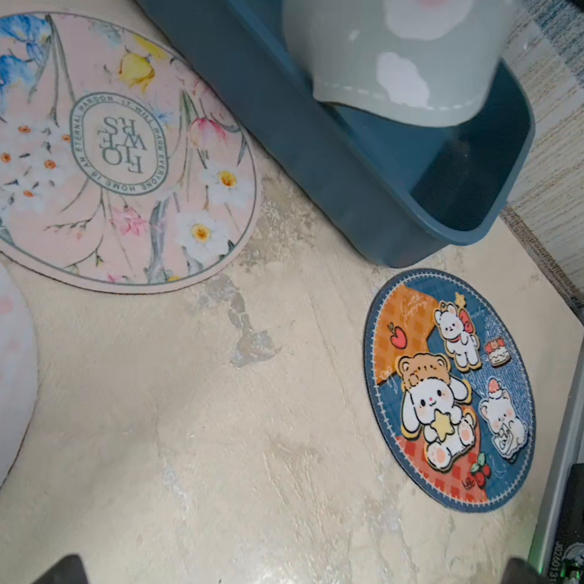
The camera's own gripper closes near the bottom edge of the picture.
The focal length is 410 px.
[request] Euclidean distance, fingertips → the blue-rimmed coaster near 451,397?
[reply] 239 millimeters
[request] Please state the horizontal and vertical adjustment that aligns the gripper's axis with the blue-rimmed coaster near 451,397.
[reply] right: 110 millimeters and down: 81 millimeters
